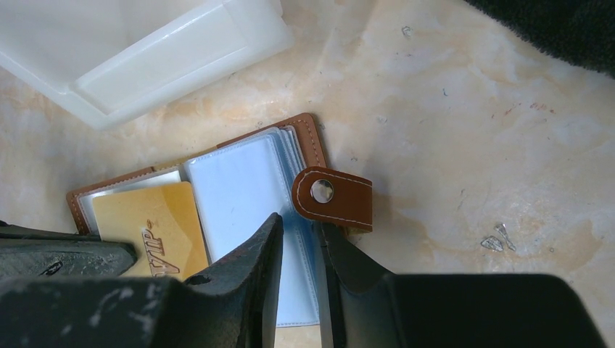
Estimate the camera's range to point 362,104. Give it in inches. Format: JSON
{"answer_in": 5.7}
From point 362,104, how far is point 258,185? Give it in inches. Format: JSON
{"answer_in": 2.5}
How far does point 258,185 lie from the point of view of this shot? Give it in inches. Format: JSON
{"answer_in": 6.1}
